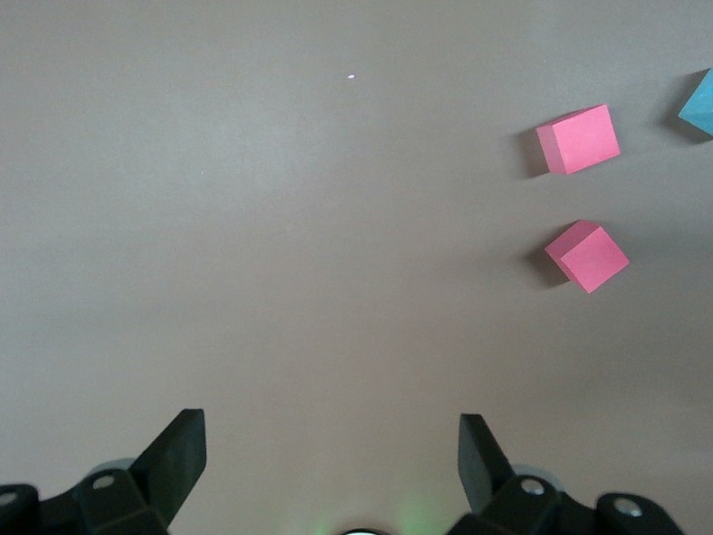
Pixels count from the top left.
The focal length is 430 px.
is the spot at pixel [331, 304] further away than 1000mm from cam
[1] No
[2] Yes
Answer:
[1]
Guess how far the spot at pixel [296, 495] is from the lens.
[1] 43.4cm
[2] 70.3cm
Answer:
[2]
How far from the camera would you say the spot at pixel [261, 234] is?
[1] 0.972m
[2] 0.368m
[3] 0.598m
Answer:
[3]
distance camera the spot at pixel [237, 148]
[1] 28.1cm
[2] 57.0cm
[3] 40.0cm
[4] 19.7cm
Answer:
[2]
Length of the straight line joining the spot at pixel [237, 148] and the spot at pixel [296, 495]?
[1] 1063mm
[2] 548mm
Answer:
[2]
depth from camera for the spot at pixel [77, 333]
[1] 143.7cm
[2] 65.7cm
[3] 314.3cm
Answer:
[2]
